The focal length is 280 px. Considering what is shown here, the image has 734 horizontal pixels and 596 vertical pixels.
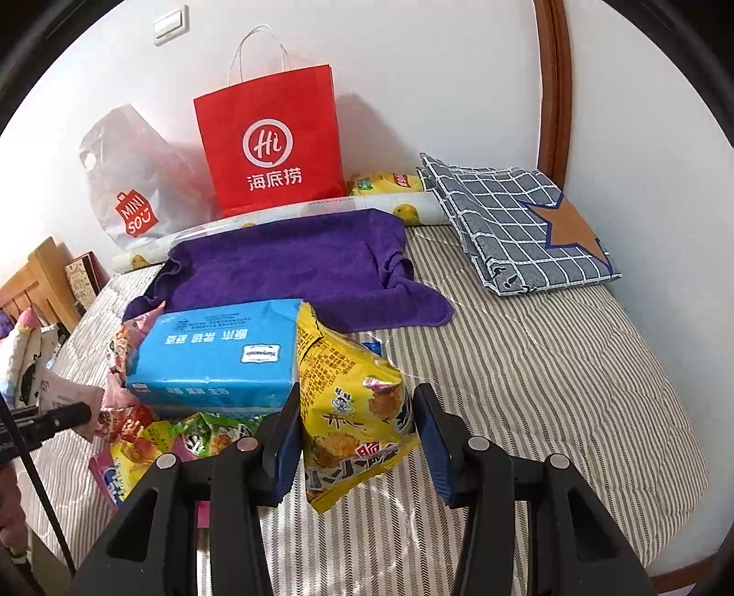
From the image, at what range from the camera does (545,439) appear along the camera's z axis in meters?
0.169

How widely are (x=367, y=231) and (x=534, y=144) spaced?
18.96 inches

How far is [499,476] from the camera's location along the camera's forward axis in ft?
0.195

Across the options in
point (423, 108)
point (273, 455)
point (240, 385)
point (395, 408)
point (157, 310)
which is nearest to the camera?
point (273, 455)

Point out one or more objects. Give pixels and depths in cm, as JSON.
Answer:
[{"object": "purple towel", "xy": [294, 261], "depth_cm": 37.1}, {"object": "striped bed", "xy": [551, 367], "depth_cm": 22.3}]

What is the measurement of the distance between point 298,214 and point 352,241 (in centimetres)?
9.6

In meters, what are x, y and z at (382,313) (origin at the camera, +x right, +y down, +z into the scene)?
(0.015, 0.015, 0.266)

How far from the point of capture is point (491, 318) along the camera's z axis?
10.96 inches

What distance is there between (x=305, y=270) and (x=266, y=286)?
5.4 cm

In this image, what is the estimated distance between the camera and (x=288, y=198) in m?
0.448

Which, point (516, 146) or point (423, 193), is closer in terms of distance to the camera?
point (423, 193)

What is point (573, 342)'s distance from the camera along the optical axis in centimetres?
24.1

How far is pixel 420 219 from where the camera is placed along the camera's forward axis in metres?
0.432

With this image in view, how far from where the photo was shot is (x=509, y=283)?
285mm

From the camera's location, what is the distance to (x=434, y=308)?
0.903 feet

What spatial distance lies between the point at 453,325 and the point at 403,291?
0.064 metres

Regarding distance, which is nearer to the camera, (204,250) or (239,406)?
(239,406)

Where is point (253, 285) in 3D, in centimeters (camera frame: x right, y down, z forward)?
(-14.4, -1.7, 33.9)
